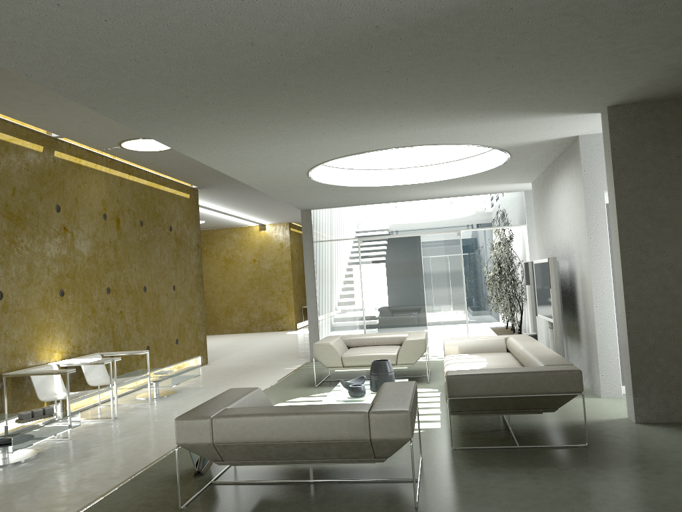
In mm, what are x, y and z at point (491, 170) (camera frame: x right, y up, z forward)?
(2007, 1138, 7856)

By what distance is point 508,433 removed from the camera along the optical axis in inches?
194

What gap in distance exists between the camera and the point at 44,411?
539 cm

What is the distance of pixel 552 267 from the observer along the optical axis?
21.1ft

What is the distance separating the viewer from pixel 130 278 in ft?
28.0

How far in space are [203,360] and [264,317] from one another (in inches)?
283

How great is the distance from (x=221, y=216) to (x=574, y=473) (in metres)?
12.8

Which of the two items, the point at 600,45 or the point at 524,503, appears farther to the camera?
the point at 600,45

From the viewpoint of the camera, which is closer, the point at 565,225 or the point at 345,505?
the point at 345,505

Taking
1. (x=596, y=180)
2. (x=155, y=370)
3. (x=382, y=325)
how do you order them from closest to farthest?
(x=596, y=180) < (x=155, y=370) < (x=382, y=325)

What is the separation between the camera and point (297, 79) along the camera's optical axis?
389 cm

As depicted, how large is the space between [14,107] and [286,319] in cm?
1267

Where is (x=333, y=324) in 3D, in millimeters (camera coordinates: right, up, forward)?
(-136, -1214, 10499)

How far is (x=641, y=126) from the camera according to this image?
5036mm

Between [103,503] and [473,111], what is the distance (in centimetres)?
404

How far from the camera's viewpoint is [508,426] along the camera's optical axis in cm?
511

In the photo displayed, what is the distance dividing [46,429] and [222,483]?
6.43 feet

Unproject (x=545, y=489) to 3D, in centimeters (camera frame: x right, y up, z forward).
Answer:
(125, -143, 361)

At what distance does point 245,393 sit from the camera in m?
4.37

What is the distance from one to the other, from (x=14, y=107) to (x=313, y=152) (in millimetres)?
3002

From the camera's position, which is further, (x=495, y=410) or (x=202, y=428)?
(x=495, y=410)

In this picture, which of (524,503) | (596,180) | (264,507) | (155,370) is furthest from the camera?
(155,370)

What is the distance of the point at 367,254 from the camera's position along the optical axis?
10.4 m
